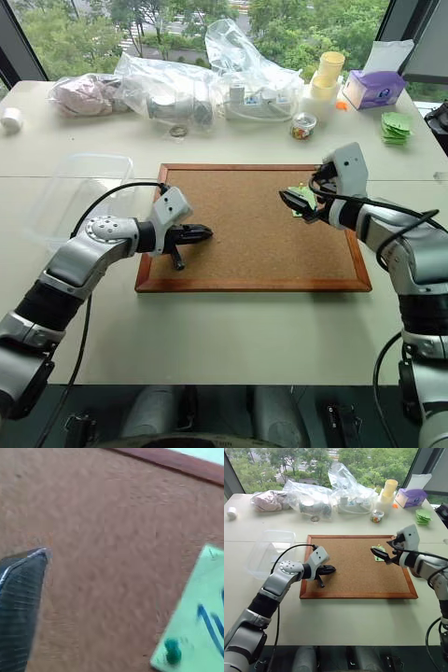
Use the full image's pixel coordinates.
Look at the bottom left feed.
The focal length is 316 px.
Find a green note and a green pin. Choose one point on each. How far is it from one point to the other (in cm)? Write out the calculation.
Green note: pixel (222, 629), depth ≈ 15.9 cm
Green pin: pixel (172, 654), depth ≈ 15.2 cm
Offset in the image plane ≈ 2.9 cm
Depth offset = 15.9 − 15.2 = 0.7 cm
Straight-line distance = √(offset in the image plane² + depth offset²) = √(2.9² + 0.7²) = 3.0 cm
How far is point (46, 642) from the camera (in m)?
0.17
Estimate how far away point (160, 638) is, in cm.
16.2
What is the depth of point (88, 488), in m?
0.23
